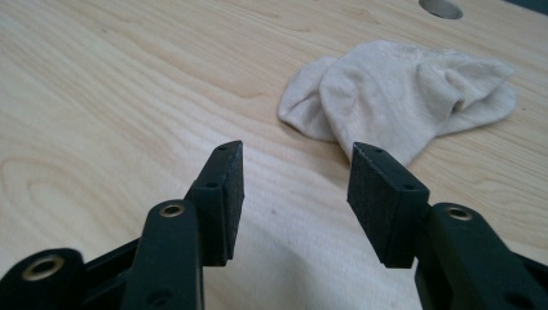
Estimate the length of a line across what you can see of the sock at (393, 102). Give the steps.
Real span ≈ 16.0 cm
Endpoints: (285, 90), (505, 116)
Apparent span = √((505 - 285)² + (116 - 90)²) = 222 px
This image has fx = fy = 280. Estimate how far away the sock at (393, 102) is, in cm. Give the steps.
Distance = focal length × real span / apparent span = 280 × 16.0 / 222 = 20.2 cm
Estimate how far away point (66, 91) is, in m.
0.18
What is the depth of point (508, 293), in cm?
4.7
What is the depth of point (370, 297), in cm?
12.7
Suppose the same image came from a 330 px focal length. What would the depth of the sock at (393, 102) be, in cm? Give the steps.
Distance = focal length × real span / apparent span = 330 × 16.0 / 222 = 23.8 cm
